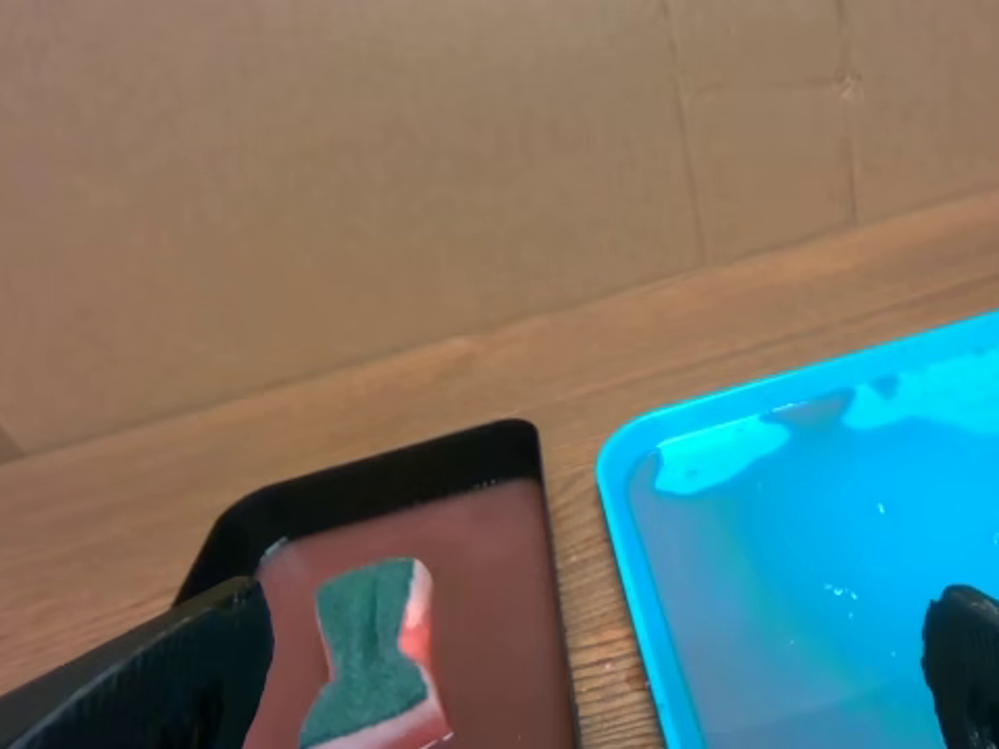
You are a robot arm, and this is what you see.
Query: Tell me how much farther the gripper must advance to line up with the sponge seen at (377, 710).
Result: 10.0 cm
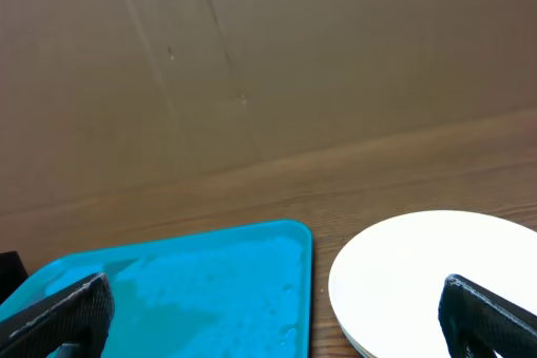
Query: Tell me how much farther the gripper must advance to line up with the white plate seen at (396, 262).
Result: 18.8 cm
